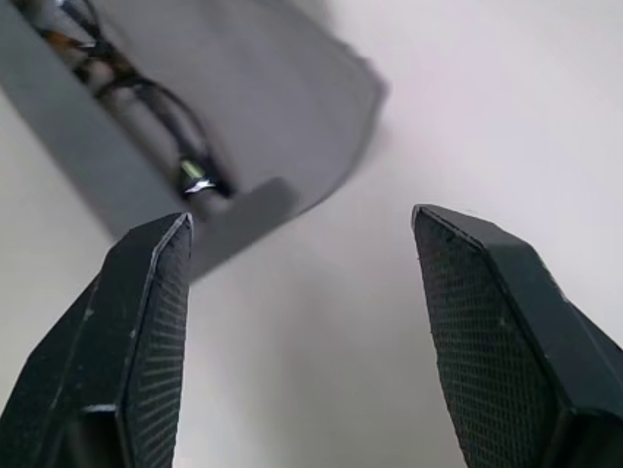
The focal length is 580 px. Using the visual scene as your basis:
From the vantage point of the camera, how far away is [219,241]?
0.622 feet

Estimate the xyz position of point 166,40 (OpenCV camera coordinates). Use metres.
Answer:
(-0.063, -0.084, 0.241)

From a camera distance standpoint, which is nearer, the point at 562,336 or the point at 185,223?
the point at 562,336

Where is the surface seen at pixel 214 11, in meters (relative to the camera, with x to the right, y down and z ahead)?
(-0.042, -0.097, 0.243)

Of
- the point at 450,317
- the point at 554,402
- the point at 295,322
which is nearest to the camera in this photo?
the point at 554,402

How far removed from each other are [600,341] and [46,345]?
62 millimetres

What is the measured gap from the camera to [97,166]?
190mm

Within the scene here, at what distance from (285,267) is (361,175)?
52mm

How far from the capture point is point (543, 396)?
6.5cm

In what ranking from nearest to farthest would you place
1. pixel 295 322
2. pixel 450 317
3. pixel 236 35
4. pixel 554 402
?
pixel 554 402 → pixel 450 317 → pixel 295 322 → pixel 236 35

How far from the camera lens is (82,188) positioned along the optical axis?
0.641 ft

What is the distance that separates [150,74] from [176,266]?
167 mm

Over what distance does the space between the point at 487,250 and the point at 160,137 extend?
0.528ft

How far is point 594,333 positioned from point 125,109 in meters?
0.189

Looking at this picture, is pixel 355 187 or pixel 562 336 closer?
pixel 562 336

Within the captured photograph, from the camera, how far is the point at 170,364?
7.8 cm

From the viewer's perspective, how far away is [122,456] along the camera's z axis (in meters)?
0.061

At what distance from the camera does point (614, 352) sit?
6.8 cm

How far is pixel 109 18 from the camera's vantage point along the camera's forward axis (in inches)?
9.49

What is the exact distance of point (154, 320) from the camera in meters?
0.071

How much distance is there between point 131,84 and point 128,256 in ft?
0.545

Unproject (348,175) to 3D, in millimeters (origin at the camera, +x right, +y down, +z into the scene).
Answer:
(14, -23, 223)

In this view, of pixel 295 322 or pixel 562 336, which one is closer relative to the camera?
pixel 562 336
